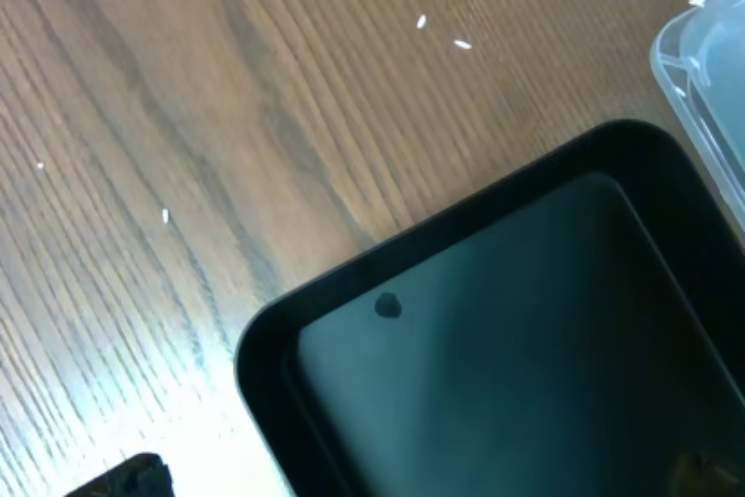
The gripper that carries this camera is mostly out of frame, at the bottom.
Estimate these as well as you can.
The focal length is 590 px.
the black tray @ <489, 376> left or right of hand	right
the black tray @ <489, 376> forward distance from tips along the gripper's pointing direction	135 millimetres
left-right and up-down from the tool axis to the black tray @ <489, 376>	right by 31 millimetres, then down by 76 millimetres
